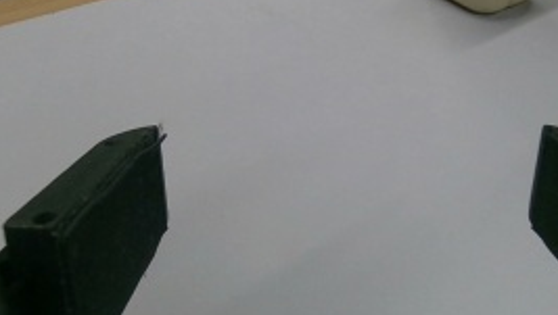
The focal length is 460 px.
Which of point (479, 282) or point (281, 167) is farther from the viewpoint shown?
point (281, 167)

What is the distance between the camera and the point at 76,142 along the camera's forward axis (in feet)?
0.901

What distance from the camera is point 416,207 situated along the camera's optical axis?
0.777 feet

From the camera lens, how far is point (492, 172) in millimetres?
252

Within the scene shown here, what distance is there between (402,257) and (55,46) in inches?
11.43

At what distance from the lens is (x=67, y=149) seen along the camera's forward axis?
0.271 m

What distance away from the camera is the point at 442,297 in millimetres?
204

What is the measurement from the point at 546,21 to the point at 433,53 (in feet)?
0.376

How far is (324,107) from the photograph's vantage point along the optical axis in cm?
29.1

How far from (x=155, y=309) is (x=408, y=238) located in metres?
0.122

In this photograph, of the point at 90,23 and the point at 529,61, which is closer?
the point at 529,61

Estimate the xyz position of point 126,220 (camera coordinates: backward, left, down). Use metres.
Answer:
(-0.082, 0.027, 0.011)

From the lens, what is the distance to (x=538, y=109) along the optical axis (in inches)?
11.22

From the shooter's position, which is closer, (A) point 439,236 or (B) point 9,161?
(A) point 439,236

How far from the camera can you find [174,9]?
1.237ft

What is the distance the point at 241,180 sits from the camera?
0.253 m

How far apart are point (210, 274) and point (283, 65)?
164mm

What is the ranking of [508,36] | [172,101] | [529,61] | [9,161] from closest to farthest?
[9,161] → [172,101] → [529,61] → [508,36]

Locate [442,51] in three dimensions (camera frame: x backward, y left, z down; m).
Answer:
(-0.331, -0.123, -0.080)

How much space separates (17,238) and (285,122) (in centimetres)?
22.4

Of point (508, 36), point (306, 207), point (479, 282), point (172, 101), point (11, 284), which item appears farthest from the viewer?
point (508, 36)

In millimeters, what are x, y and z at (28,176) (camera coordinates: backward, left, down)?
(-258, 138, 10)

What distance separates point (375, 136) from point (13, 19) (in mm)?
344
